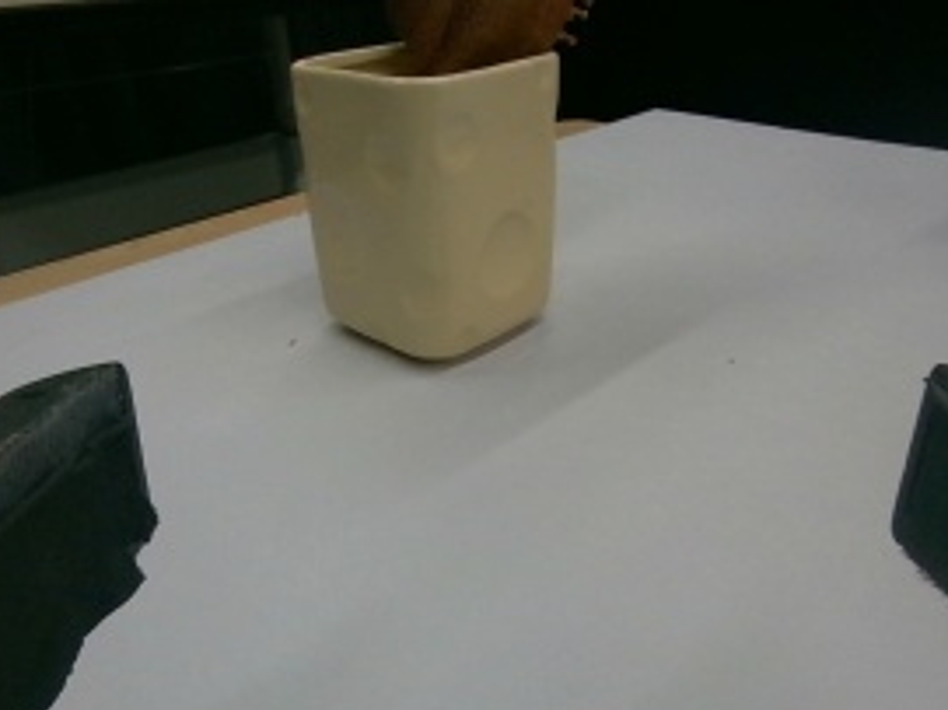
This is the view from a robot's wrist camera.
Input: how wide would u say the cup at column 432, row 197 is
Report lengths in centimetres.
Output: 10.0 cm
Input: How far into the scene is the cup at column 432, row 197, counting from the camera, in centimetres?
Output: 26.7 cm
